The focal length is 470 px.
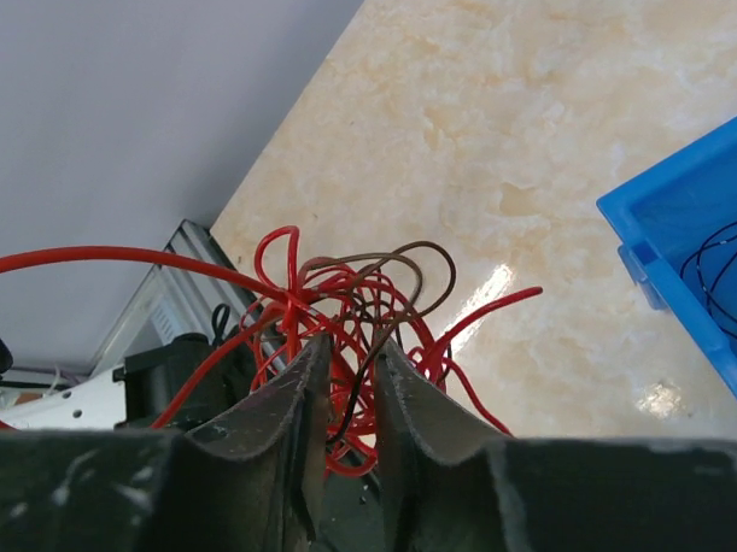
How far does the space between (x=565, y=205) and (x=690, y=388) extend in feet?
0.498

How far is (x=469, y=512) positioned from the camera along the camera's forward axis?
0.039 m

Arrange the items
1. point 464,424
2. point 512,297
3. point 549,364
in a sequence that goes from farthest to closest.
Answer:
point 512,297 > point 549,364 > point 464,424

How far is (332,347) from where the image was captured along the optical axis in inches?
5.93

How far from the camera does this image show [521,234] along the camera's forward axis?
0.378 m

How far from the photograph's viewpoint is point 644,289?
0.985 feet

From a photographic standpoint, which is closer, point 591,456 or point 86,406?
point 591,456

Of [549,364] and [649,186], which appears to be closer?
[649,186]

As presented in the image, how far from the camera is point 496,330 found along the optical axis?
1.216 feet

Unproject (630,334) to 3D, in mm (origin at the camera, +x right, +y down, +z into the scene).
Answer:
(176, 39, 318)

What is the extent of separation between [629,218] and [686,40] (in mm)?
209

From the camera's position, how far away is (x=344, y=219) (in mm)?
490

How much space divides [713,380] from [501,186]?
0.670 feet

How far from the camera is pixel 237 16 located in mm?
539

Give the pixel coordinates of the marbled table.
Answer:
(521, 93)

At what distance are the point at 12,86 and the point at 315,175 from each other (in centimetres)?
30.8

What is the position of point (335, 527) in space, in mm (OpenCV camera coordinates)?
(-28, 216, 402)

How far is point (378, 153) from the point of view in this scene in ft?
1.591
